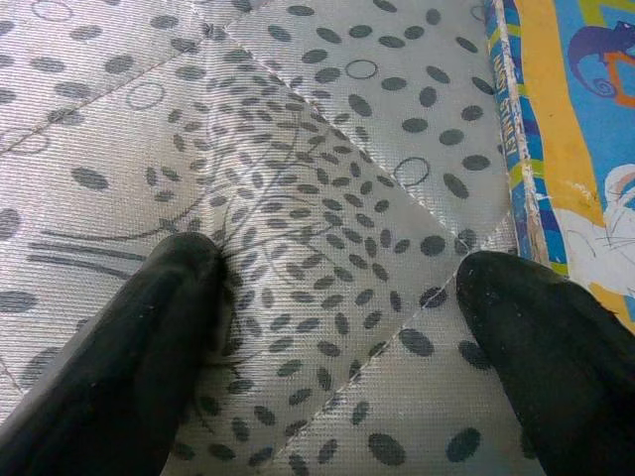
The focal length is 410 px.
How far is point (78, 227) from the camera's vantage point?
95 mm

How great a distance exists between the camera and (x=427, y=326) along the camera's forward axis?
97 mm

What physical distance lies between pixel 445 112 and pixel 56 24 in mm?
118

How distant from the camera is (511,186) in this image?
110 millimetres

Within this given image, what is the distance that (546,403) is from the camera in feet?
0.23

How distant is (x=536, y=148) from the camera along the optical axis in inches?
4.37

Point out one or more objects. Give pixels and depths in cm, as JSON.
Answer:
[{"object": "book", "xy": [574, 149], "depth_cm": 11.3}]

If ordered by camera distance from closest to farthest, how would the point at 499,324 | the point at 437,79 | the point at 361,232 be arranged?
the point at 499,324 → the point at 361,232 → the point at 437,79

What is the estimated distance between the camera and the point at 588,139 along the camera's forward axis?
11.5 centimetres

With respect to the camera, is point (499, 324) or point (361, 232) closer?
point (499, 324)

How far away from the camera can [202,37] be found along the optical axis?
4.81 inches

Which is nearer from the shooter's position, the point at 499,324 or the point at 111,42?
the point at 499,324

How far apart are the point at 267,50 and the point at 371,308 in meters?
0.09

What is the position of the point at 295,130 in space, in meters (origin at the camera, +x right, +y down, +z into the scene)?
(-0.007, -0.030, 0.113)

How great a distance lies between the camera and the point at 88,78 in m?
0.11

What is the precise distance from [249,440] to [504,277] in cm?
6.3

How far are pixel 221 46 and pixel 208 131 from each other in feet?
0.10

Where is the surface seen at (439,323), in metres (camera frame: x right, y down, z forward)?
(0.029, 0.021, 0.098)
